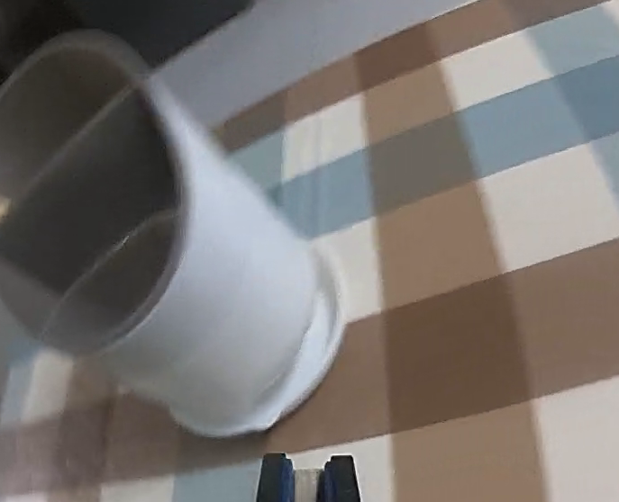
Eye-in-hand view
- distance camera to the spot at (415, 188): 31.1 centimeters
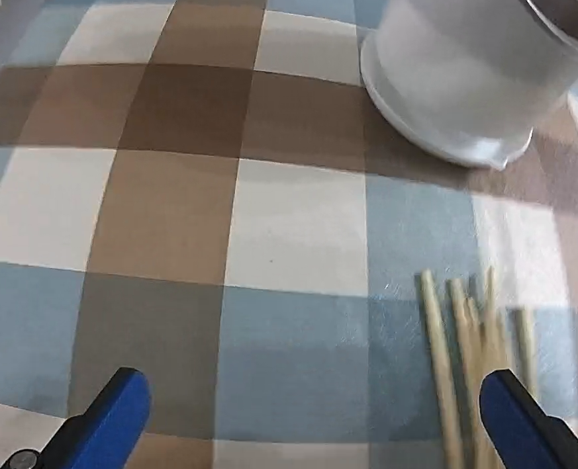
- distance camera to the spot at (101, 261): 16.6 centimeters
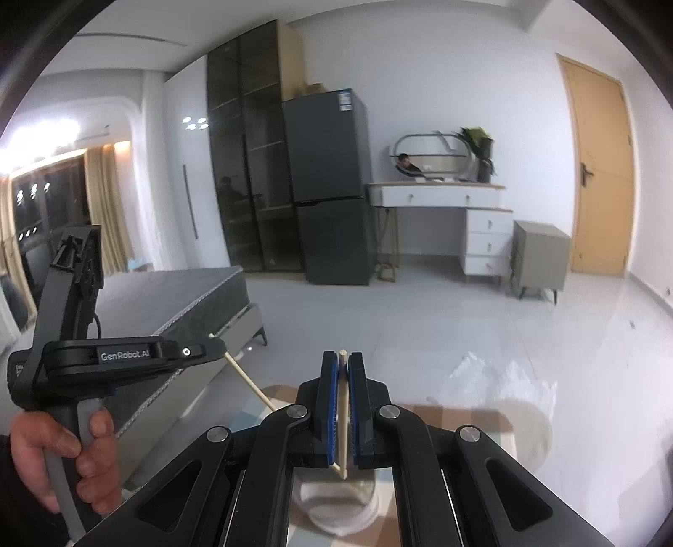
- distance camera to the spot at (433, 280): 188.3 centimeters
